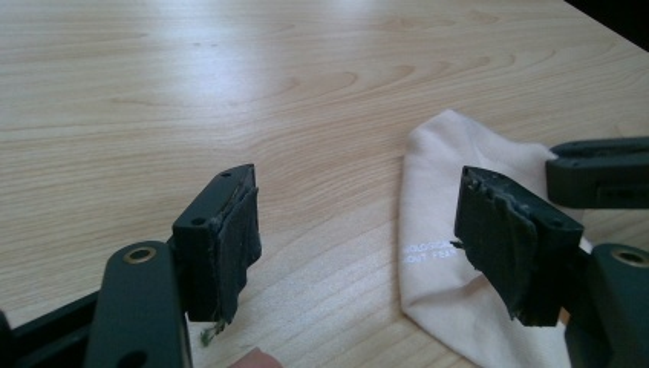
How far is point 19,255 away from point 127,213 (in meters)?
0.034

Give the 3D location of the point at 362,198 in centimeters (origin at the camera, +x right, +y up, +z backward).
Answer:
(1.7, -0.7, -15.6)

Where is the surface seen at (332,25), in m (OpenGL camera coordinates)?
(0.006, 0.122, -0.254)

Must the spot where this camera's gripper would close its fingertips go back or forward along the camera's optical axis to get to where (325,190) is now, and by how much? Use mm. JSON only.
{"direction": "forward", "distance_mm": 41}

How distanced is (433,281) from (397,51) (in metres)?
0.181

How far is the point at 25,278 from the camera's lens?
0.349 feet

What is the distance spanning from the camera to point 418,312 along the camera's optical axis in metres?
0.128

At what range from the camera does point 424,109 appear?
8.32 inches

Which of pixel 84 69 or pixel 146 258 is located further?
pixel 84 69

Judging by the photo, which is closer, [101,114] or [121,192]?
[121,192]

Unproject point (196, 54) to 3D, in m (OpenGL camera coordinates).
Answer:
(-0.076, 0.077, -0.196)

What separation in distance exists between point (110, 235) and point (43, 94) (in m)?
0.087

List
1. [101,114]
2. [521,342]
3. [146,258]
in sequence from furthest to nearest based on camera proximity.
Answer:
[101,114], [521,342], [146,258]

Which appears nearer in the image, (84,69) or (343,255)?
(343,255)

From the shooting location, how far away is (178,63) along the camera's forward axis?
0.616ft

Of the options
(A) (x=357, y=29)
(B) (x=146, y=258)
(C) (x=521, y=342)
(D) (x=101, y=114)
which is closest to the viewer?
(B) (x=146, y=258)

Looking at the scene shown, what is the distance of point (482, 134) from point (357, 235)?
0.308ft

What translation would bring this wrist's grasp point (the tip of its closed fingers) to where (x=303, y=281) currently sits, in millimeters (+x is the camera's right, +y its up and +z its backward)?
(-17, -29, -12)

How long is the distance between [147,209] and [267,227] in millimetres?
47

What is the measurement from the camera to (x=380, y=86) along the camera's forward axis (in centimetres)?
21.6

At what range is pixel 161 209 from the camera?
0.131 metres

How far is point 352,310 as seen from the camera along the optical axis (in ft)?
0.403

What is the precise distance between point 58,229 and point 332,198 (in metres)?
0.105

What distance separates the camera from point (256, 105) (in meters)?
0.180

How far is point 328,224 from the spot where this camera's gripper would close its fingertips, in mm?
32

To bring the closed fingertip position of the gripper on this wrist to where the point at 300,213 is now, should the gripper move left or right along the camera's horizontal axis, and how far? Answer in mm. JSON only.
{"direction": "left", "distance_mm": 20}

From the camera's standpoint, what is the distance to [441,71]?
0.808 feet
